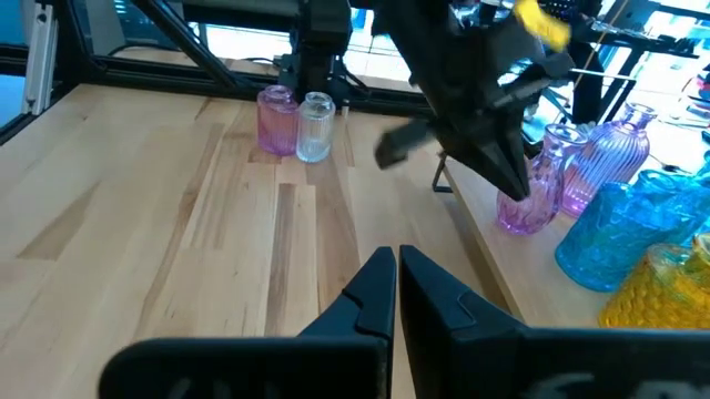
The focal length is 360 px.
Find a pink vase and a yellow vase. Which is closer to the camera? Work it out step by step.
Pink vase: pixel (277, 109), depth ≈ 46.3 cm
Yellow vase: pixel (661, 298), depth ≈ 25.3 cm
Depths: 25.3 < 46.3
Closer to the camera: yellow vase
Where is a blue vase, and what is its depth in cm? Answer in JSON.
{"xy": [635, 217], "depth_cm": 29.9}
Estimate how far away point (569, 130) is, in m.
0.390
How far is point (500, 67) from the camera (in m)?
0.254
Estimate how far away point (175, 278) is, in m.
0.318
